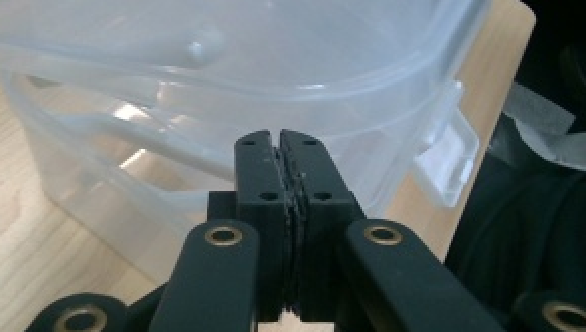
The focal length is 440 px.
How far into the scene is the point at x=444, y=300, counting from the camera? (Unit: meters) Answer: about 0.063 m
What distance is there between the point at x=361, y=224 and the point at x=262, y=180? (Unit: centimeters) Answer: about 2.5 cm
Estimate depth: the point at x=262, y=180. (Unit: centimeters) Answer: about 9.6 cm
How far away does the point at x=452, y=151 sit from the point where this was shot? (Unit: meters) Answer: about 0.299 m
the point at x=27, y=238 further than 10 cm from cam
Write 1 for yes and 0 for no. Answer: 1
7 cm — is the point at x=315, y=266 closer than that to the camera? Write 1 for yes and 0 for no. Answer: 0
